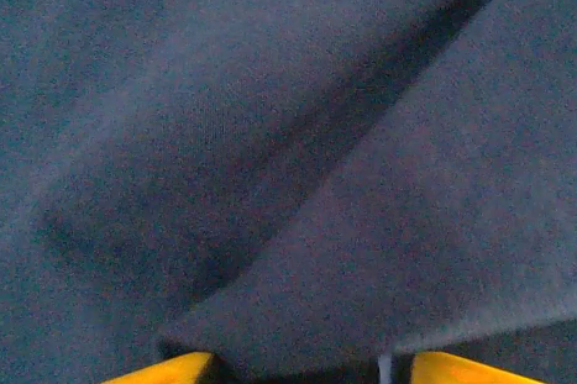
how much further forward from the jaw tips to the navy cloth at pixel x=288, y=138
(in millimeters) Reply in plain English. Answer: The along-axis distance from the fingertips to the navy cloth at pixel x=288, y=138 works out to 25 mm.
What planar move lines the claw up with the navy cloth at pixel x=288, y=138, no forward motion? (in millimeters) Reply in plain English. Answer: Aligning the claw with the navy cloth at pixel x=288, y=138 in the gripper frame takes 6 mm to the left and 40 mm up.
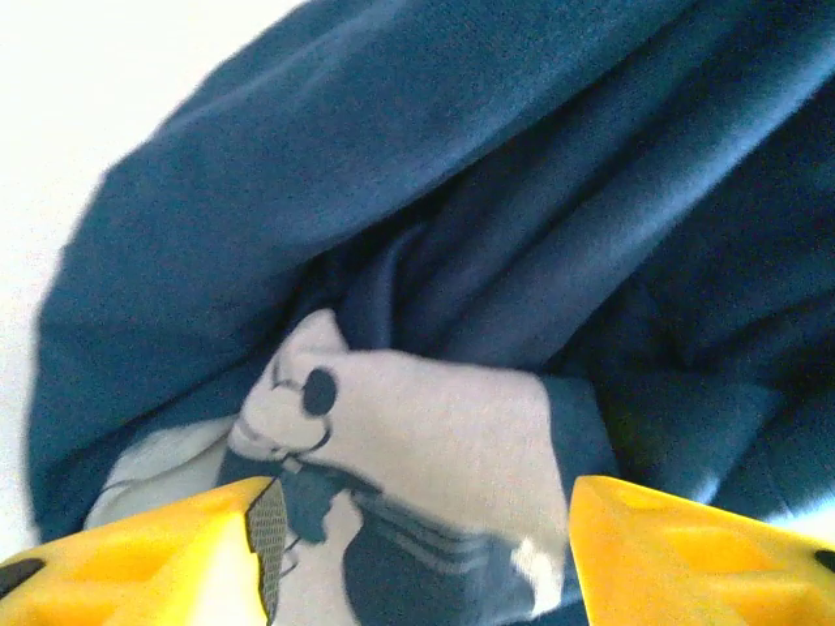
how much further forward from the jaw tips to the navy cloth at pixel x=569, y=188
(in millimeters) Reply in plain English. Answer: The along-axis distance from the fingertips to the navy cloth at pixel x=569, y=188 works out to 46 mm.
What planar move lines the claw up with the navy cloth at pixel x=569, y=188, no forward motion? (in millimeters) Reply in plain English. Answer: Aligning the claw with the navy cloth at pixel x=569, y=188 in the gripper frame takes 32 mm to the right and 47 mm up.
